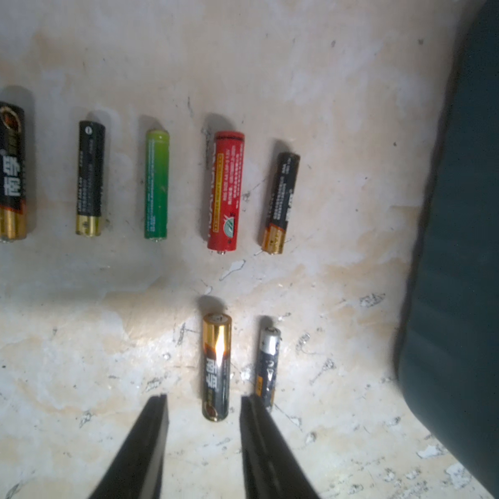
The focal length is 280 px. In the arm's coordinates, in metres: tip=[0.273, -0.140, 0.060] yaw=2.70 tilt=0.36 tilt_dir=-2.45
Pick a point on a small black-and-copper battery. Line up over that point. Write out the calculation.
Small black-and-copper battery: at (217, 324)
Going straight down, the gripper lands at: (196, 342)
Error right in the picture: about 0.008 m
Error up in the picture: about 0.013 m
Picture right, in the arm's axes = (cos(yaw), sin(yaw)) = (cos(2.70), sin(2.70)) = (-0.904, 0.427)
Picture up, in the arm's axes = (-sin(yaw), cos(yaw)) = (-0.427, -0.904)
Move = error right * picture right + error up * picture up = 0.008 * (-0.904, 0.427) + 0.013 * (-0.427, -0.904) = (-0.013, -0.008) m
New position = tip + move = (0.273, -0.140) + (-0.013, -0.008) = (0.260, -0.148) m
Length of the move = sqrt((-0.013)^2 + (-0.008)^2) = 0.015 m
Lined up before moving (within 0.02 m)? 0.015 < 0.02, so yes
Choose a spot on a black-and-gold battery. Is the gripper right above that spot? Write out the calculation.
Black-and-gold battery: at (92, 130)
Going straight down, the gripper lands at: (196, 342)
Error right in the picture: about -0.042 m
Error up in the picture: about 0.091 m
Picture right, in the arm's axes = (cos(yaw), sin(yaw)) = (cos(2.70), sin(2.70)) = (-0.904, 0.427)
Picture up, in the arm's axes = (-sin(yaw), cos(yaw)) = (-0.427, -0.904)
Move = error right * picture right + error up * picture up = -0.042 * (-0.904, 0.427) + 0.091 * (-0.427, -0.904) = (-0.001, -0.100) m
New position = tip + move = (0.273, -0.140) + (-0.001, -0.100) = (0.272, -0.240) m
Length of the move = sqrt((-0.001)^2 + (-0.100)^2) = 0.100 m
Lined up (within 0.02 m)? 0.100 >= 0.02, so no
